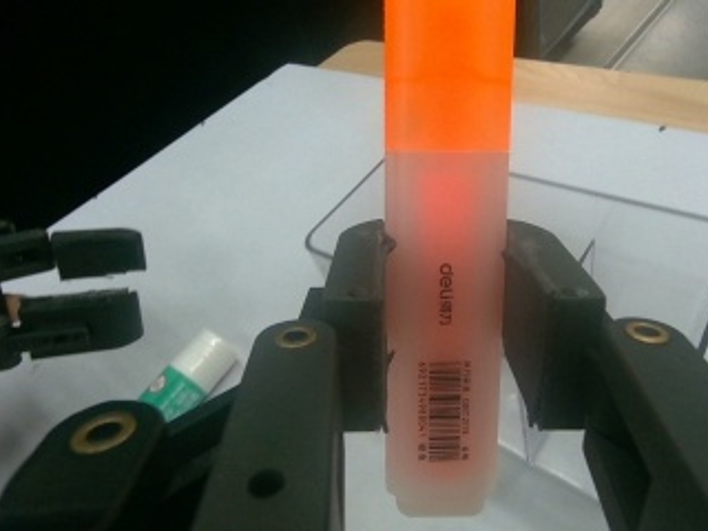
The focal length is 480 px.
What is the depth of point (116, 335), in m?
0.196
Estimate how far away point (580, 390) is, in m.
0.076
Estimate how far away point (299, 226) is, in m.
0.341
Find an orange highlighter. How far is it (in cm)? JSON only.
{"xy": [450, 36], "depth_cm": 7.6}
